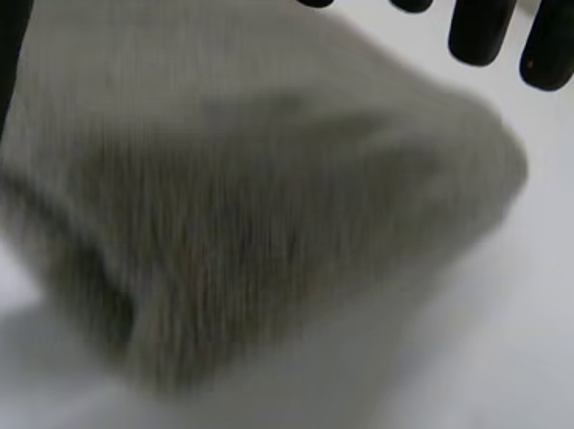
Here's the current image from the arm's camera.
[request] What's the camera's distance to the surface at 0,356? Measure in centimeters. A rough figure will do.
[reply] 13 centimeters or so.
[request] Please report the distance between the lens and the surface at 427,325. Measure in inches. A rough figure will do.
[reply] Around 8 inches.
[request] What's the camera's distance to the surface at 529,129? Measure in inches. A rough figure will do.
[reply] Somewhere near 14 inches.
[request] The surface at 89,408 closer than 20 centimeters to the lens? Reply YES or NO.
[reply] YES
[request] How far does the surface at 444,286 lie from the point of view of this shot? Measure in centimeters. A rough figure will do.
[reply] The depth is 21 centimeters.
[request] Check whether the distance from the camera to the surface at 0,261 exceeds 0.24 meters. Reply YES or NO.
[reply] NO
